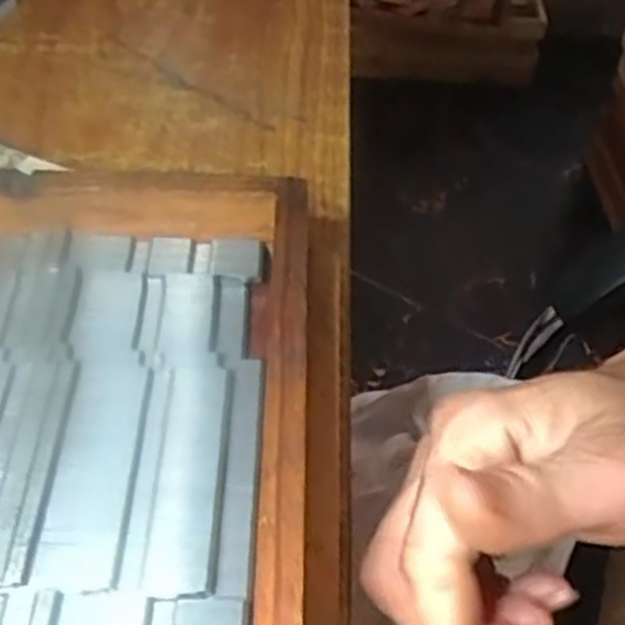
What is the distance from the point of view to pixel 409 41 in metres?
1.70

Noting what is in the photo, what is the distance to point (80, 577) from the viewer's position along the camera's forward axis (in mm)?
213

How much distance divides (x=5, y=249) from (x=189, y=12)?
26.6cm

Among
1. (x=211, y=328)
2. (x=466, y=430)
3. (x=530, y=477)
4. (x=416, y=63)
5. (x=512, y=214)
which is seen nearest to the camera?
(x=530, y=477)

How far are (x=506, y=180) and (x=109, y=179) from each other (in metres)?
1.40

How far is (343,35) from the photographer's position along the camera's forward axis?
0.49 meters

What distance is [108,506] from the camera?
23.1cm

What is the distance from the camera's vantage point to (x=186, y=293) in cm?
28.4

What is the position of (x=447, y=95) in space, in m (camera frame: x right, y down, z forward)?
(0.309, -0.498, 1.871)

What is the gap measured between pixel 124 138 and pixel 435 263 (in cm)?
105.4

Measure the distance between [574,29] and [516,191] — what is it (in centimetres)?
63.7

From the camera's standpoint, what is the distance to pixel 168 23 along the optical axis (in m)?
0.49

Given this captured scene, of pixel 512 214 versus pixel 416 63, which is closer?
pixel 512 214

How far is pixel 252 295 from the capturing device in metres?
0.30

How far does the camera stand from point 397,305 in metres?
1.35

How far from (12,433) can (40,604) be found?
59mm

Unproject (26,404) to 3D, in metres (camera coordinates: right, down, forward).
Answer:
(-0.092, 0.030, 0.251)

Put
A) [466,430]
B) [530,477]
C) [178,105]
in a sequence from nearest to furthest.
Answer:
1. [530,477]
2. [466,430]
3. [178,105]

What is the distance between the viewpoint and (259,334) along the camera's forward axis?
284 mm

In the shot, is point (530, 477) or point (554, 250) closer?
point (530, 477)

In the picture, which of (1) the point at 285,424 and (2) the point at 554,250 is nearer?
(1) the point at 285,424

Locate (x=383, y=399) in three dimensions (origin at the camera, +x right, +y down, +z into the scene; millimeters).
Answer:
(56, 69, 629)

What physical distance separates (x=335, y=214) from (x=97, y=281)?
0.447 ft
